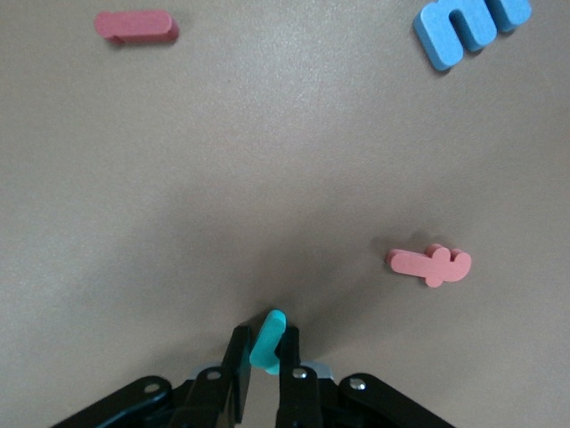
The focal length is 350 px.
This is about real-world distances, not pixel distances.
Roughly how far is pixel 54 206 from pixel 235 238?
0.256 ft

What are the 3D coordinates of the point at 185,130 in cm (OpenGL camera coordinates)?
(-4.1, 3.5, -14.0)

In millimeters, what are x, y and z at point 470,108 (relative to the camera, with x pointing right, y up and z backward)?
(74, 44, -138)

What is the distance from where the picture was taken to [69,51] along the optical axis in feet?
0.441

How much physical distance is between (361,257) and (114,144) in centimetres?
11.3

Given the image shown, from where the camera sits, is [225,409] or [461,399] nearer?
[225,409]

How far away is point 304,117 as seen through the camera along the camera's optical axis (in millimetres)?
139

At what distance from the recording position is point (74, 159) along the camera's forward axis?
14.2cm

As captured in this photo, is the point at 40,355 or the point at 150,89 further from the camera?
the point at 40,355

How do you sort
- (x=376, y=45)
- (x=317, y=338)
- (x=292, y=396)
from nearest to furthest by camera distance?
(x=292, y=396)
(x=376, y=45)
(x=317, y=338)

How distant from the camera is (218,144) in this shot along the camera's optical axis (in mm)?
141

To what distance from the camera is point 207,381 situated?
11.4 cm

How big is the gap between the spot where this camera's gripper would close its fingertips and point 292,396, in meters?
0.064

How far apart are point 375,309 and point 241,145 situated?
9.2 centimetres

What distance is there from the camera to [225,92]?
13.7 cm

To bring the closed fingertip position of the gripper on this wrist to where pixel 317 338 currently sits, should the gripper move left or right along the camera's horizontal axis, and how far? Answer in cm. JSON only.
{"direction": "right", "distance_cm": 2.4}

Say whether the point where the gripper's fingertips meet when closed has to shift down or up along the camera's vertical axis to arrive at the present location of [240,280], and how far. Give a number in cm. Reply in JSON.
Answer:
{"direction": "up", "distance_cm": 3.5}

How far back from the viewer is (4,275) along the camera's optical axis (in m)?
0.151

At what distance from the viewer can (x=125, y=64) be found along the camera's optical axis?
0.443ft

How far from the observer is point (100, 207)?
146 mm

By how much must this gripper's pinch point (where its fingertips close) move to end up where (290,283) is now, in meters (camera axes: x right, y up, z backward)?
(0.012, 0.033, 0.012)

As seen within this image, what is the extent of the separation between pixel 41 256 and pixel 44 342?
4.2 cm

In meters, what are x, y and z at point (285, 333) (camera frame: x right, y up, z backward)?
(-0.001, -0.050, -0.150)

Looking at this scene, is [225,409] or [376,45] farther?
[376,45]

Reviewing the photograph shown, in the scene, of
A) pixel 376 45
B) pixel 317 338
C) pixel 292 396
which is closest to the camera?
pixel 292 396

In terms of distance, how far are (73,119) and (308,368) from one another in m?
0.133

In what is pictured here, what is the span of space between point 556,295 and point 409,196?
8.2 cm
